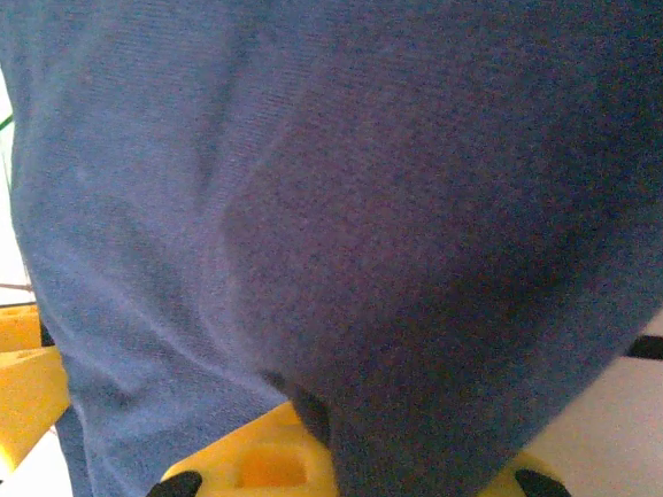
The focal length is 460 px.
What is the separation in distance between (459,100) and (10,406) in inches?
6.08

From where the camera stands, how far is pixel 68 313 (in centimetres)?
15.0

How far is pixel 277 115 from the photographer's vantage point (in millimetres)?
90

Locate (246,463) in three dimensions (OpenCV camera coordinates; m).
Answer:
(-0.013, 0.032, 0.067)

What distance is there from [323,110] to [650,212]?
5.4 cm

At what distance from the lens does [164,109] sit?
115 millimetres

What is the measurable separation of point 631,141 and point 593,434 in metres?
0.049

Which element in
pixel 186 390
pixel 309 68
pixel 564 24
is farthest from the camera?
pixel 186 390

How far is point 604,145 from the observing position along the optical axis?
6.2cm

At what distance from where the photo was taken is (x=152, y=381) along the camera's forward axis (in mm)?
138

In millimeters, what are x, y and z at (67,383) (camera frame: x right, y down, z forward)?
(-91, 47, 157)

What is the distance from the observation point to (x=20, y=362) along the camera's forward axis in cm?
14.6

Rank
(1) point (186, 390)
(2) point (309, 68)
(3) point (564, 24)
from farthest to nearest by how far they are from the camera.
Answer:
(1) point (186, 390)
(2) point (309, 68)
(3) point (564, 24)

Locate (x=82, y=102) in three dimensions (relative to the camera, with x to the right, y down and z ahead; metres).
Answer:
(-0.072, -0.042, 0.133)

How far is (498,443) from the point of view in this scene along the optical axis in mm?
66

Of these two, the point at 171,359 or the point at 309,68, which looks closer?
the point at 309,68

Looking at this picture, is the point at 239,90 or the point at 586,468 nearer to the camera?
the point at 586,468

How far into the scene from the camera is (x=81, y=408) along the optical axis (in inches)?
6.12

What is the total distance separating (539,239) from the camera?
6.5cm

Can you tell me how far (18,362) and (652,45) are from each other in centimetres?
17.8

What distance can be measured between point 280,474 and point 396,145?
5.6 cm

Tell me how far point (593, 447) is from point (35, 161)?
16.8 centimetres

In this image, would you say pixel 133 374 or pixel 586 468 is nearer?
pixel 586 468
